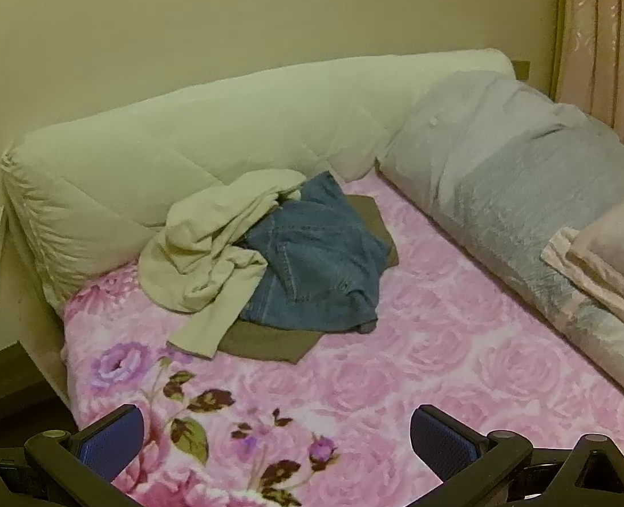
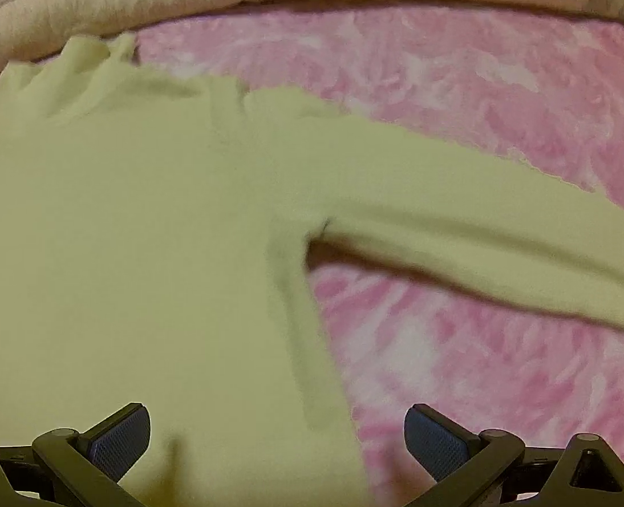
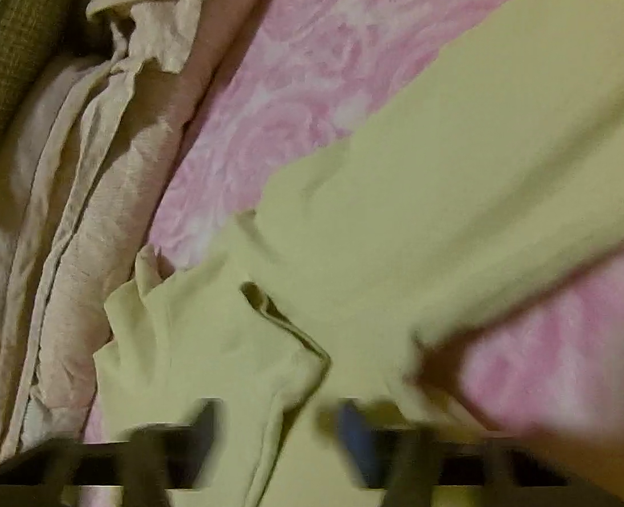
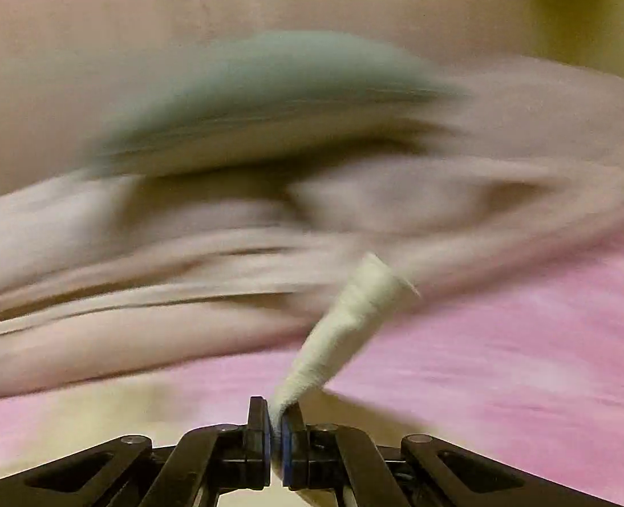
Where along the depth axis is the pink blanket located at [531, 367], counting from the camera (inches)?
Roughly 11.8 inches
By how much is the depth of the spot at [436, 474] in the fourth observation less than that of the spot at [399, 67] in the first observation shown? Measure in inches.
31.3 inches
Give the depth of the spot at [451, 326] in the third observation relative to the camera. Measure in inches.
Roughly 5.8 inches
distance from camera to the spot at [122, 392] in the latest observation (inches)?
Roughly 13.8 inches
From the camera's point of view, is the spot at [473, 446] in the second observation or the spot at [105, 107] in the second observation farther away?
The spot at [105, 107] in the second observation
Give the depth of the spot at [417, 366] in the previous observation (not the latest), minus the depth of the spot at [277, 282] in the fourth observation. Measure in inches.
-9.4 inches
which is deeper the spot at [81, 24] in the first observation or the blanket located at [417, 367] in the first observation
The spot at [81, 24] in the first observation
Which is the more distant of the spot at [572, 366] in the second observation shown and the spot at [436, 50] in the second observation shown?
The spot at [436, 50] in the second observation shown
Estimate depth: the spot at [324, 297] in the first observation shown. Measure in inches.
Roughly 22.5 inches
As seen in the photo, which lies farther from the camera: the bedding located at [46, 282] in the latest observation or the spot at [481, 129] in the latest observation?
The bedding located at [46, 282] in the latest observation
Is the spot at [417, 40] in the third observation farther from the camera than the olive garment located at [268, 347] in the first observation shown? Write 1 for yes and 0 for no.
0
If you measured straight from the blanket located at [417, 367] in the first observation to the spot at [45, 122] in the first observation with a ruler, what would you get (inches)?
Roughly 29.5 inches
